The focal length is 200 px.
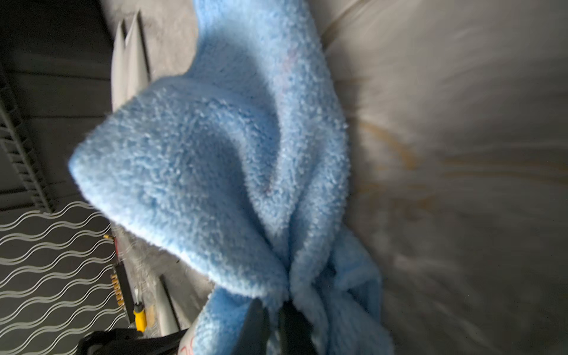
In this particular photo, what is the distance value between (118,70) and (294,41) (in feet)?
0.80

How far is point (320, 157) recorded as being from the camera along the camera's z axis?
0.234 feet

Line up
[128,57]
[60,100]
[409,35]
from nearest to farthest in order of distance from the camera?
[409,35]
[128,57]
[60,100]

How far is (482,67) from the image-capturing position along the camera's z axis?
0.154 ft

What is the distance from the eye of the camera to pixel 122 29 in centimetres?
20.4

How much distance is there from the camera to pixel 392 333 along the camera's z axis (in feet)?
0.24

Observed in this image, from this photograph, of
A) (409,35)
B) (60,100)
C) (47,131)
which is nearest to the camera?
(409,35)

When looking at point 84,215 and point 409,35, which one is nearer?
point 409,35

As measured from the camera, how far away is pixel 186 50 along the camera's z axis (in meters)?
0.13

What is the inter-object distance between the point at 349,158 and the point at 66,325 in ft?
2.96

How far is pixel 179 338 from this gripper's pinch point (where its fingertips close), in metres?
0.18

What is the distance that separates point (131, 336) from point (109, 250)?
0.57 m

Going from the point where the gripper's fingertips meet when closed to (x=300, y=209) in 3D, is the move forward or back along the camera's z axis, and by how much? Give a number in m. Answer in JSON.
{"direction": "back", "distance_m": 0.019}

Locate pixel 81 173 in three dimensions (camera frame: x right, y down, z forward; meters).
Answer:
(-0.061, 0.000, 0.062)

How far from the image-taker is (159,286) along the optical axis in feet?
0.89

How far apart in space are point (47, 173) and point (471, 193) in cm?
53.0

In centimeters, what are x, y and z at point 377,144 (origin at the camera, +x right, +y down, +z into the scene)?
(3.3, -0.9, 6.5)

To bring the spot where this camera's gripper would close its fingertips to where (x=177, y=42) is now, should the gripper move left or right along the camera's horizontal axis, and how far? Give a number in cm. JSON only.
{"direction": "left", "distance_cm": 6.7}

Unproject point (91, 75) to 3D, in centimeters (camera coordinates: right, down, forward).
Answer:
(-22.0, -11.0, 23.5)

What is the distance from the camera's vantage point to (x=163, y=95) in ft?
0.23

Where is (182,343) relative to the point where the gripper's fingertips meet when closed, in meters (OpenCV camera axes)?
(-0.092, 0.102, 0.097)

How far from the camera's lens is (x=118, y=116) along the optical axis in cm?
6.5

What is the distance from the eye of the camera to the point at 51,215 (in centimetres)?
54.2

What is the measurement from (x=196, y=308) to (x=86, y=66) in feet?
0.90

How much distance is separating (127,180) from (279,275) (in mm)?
59

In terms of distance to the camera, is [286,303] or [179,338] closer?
[286,303]
